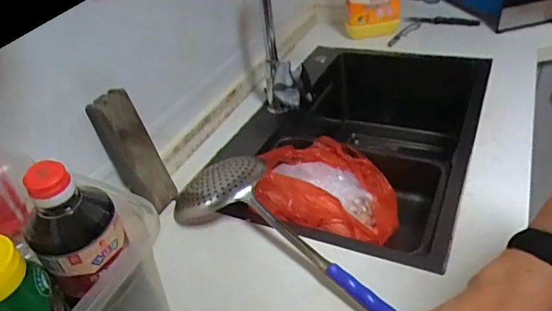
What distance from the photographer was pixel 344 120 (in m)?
1.214

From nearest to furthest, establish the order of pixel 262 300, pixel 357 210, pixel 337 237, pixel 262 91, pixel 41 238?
pixel 41 238, pixel 262 300, pixel 337 237, pixel 357 210, pixel 262 91

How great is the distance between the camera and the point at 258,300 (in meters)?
0.559

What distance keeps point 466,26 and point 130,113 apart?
90.7 cm

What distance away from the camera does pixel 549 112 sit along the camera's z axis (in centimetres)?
117.0

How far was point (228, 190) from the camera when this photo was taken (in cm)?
64.4

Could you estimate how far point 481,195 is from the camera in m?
0.662

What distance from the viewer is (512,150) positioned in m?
0.737

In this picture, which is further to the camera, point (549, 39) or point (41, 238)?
point (549, 39)

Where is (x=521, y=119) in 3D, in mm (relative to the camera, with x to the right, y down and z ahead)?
(461, -68, 808)

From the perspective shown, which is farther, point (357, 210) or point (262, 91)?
point (262, 91)

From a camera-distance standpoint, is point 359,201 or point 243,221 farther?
point 359,201

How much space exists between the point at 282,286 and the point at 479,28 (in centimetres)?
89.3

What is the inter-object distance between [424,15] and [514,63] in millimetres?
403

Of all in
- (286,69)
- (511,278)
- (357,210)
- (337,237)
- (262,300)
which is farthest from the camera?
(286,69)

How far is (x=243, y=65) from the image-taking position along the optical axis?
109.0cm

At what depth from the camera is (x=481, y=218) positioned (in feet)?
2.064

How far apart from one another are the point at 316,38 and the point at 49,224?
104.3 centimetres

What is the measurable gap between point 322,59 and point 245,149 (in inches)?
15.00

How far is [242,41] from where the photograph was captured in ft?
3.650

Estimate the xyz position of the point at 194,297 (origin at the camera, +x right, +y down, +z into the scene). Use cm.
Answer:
(-10.8, 18.7, 56.5)

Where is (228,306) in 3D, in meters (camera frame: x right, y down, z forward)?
(-0.062, 0.195, 0.555)

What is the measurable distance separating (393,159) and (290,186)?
0.750 feet
